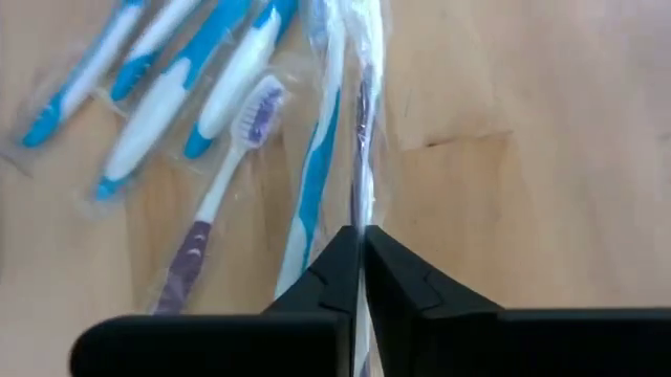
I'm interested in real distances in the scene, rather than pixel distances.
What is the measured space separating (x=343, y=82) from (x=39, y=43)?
0.496 ft

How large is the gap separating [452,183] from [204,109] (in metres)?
0.10

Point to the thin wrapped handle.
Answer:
[363,209]

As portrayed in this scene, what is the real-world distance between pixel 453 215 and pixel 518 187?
2.5 cm

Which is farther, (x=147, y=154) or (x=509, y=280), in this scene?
(x=147, y=154)

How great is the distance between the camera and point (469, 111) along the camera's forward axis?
128mm

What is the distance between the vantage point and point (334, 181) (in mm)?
133

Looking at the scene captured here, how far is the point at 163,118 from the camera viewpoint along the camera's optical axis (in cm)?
14.2

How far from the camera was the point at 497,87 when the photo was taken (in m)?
0.13

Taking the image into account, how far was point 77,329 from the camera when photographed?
0.14 m

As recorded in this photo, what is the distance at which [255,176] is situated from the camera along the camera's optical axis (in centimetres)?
13.4

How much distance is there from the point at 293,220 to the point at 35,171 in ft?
0.40

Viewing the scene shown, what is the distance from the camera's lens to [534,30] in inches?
5.16

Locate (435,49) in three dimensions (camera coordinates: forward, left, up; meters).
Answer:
(0.134, -0.040, 0.054)

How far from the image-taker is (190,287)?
0.13 metres

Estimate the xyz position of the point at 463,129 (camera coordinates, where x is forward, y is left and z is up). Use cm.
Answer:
(12.9, -4.9, 2.1)

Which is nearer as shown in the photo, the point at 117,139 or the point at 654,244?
the point at 654,244

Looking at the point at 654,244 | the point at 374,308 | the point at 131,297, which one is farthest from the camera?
the point at 131,297
